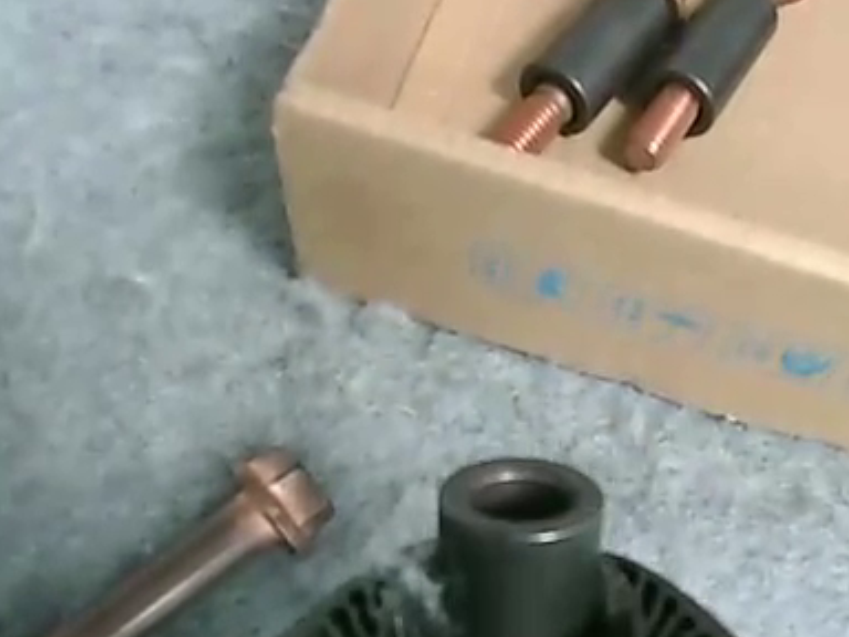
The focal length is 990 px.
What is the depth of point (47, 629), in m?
0.156
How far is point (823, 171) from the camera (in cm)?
22.3
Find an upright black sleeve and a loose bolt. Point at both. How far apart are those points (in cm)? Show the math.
Upright black sleeve: pixel (516, 633), depth ≈ 10.9 cm
Loose bolt: pixel (102, 633), depth ≈ 15.1 cm
Offset across the image ≈ 6.6 cm
Depth offset = 15.1 − 10.9 = 4.2 cm
Total distance = √(offset across the image² + depth offset²) = √(6.6² + 4.2²) = 7.8 cm
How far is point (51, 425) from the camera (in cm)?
17.1
